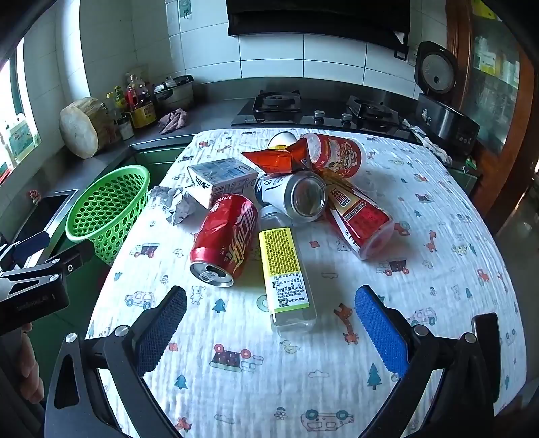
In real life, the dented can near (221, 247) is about 11.9 cm long.
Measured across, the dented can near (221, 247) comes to 6.5 cm.
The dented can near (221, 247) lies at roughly 22.0 cm from the camera.
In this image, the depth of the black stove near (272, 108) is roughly 75.6 cm.
